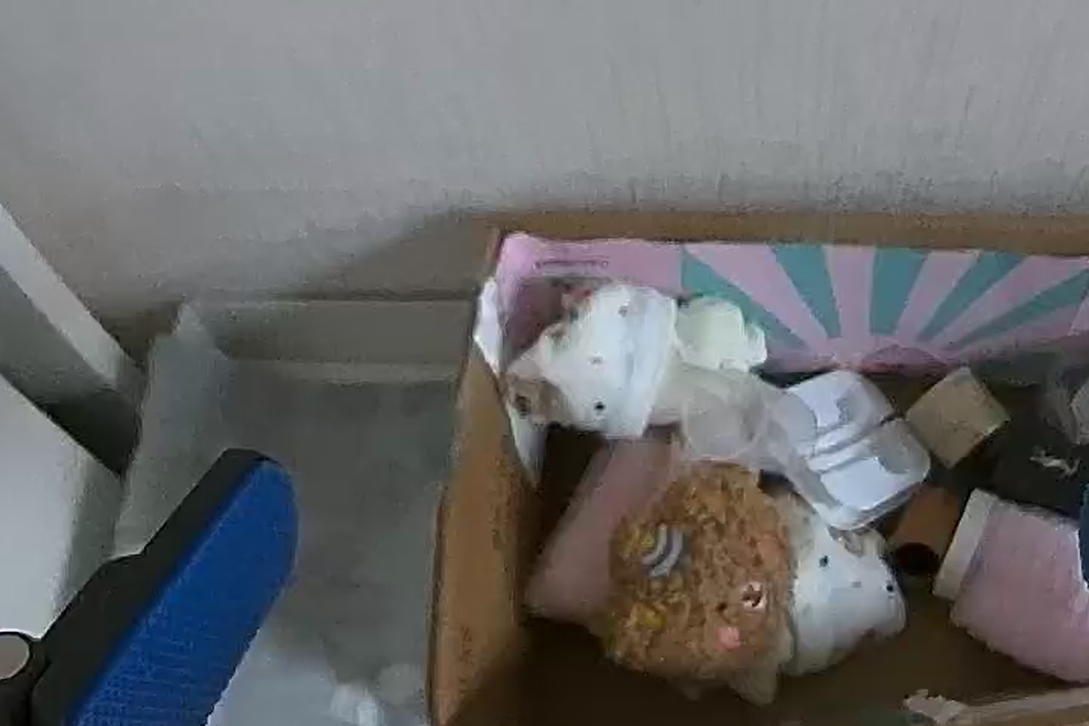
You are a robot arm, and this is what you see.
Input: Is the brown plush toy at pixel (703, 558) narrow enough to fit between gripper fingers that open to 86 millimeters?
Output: Yes
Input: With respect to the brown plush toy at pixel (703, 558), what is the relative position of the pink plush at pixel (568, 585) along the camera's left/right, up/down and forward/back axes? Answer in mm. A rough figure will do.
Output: 42 millimeters left, 21 millimeters down and 30 millimeters forward
